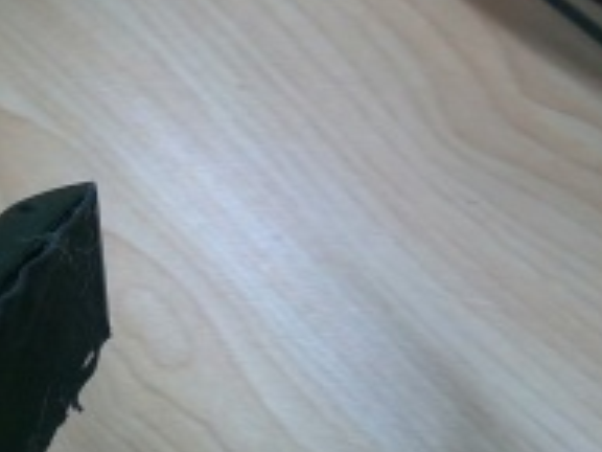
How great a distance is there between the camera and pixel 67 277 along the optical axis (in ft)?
0.282

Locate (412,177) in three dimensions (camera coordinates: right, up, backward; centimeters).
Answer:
(3.0, 1.3, -18.2)

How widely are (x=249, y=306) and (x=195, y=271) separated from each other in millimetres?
16

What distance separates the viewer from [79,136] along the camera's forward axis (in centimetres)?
19.0

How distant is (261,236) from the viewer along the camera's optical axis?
176mm

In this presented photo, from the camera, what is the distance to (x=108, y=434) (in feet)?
0.515

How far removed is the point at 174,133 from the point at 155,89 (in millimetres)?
17

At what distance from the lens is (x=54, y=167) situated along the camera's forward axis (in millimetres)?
186

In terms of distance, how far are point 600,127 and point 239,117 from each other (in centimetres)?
10.1

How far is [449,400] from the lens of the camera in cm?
15.8

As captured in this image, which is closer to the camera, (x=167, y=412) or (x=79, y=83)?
(x=167, y=412)

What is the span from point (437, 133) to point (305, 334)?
0.219ft

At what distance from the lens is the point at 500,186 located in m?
0.180

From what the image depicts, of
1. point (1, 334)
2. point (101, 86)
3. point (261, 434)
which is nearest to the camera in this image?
point (1, 334)

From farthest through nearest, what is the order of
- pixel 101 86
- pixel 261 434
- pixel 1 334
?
pixel 101 86 → pixel 261 434 → pixel 1 334

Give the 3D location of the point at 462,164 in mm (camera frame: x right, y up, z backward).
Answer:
(44, 17, -183)

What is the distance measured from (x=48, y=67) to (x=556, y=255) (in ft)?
0.501

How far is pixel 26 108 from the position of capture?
19.5cm

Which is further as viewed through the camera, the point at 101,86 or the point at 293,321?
the point at 101,86

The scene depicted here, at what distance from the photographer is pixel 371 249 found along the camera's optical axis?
0.174 metres

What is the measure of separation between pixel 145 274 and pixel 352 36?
3.67 inches

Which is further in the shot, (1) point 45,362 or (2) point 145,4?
(2) point 145,4

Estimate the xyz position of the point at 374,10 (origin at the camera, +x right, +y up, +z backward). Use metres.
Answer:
(0.023, 0.066, -0.206)
